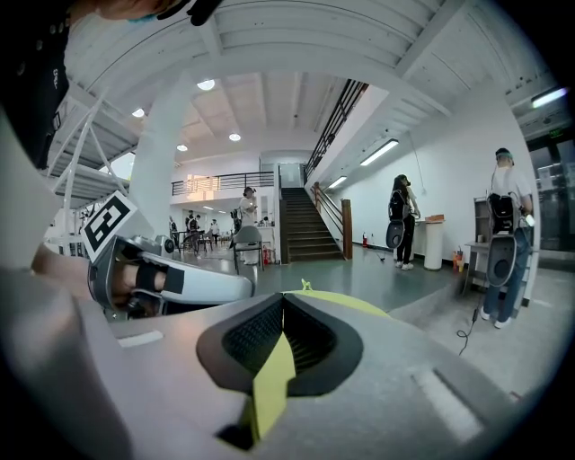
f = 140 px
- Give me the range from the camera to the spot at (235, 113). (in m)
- 4.952 m
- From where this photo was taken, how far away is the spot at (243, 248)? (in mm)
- 2183 mm
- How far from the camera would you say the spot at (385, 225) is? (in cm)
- 299.4 cm
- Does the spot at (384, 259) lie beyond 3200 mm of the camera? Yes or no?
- No
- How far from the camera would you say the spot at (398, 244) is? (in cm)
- 174.4 cm
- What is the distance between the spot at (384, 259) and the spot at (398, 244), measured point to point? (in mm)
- 726 mm
